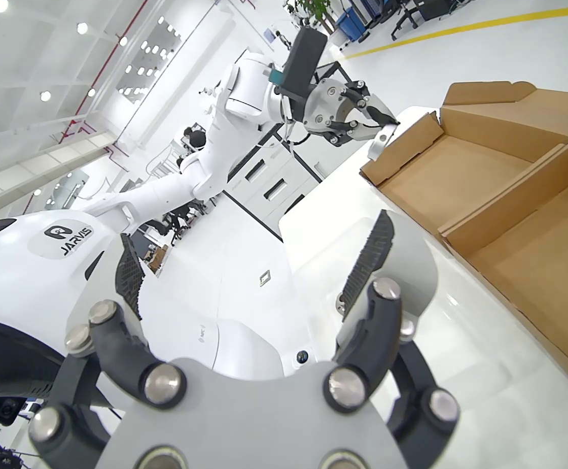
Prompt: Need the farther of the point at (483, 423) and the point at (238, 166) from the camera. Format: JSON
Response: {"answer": "point at (238, 166)"}

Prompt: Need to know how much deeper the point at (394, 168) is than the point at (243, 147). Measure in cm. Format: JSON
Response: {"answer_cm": 14.3}

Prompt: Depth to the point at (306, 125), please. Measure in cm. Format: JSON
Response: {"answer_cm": 34.9}

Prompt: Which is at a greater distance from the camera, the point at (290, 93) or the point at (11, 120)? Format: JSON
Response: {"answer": "point at (11, 120)"}

